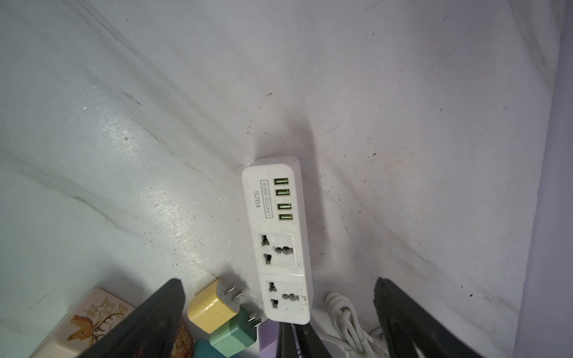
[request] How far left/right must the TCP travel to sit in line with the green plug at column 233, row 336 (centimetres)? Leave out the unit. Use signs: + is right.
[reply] -6.0
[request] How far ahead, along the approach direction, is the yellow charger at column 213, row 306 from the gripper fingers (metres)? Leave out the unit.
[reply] 0.077
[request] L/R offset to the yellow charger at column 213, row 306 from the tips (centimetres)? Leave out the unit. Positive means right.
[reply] -7.8
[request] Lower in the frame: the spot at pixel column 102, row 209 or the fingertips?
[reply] the fingertips
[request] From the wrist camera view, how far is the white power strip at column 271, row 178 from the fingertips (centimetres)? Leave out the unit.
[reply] 8.6
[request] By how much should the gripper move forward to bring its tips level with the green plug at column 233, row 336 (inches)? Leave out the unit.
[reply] 2.9
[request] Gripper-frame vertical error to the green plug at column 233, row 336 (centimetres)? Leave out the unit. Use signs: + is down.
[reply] 18.5
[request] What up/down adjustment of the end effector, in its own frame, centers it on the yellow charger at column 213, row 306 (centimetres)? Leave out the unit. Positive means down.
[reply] 13.6
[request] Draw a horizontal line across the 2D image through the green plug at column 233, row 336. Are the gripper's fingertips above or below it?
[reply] above
